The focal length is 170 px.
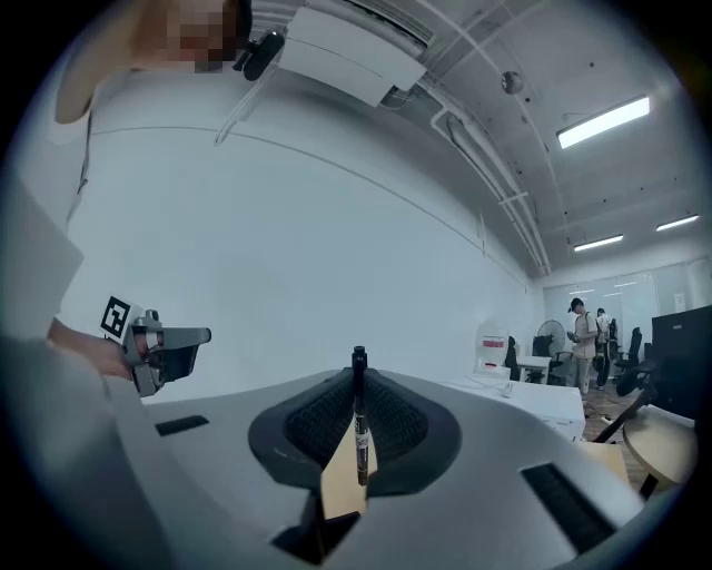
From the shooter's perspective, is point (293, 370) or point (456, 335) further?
point (456, 335)

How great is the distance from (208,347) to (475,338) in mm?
2045

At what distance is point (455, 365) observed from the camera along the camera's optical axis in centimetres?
125.6

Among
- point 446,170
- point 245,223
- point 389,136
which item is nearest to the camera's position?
point 245,223

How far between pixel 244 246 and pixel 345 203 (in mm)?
600

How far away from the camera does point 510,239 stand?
2.56 meters

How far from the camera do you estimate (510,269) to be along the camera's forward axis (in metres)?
2.27

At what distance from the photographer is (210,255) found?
58.2 cm

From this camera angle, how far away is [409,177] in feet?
4.23

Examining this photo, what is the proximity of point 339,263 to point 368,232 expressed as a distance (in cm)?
28.5

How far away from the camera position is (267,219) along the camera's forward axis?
2.347ft

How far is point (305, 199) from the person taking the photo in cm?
81.6

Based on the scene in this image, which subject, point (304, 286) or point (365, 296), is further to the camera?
point (365, 296)

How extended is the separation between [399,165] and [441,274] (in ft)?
3.29

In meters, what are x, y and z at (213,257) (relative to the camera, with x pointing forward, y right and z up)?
(0.586, -0.624, 0.122)

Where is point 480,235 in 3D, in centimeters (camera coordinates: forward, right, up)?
(178.4, 151.5, 63.0)

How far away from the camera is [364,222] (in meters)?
0.98
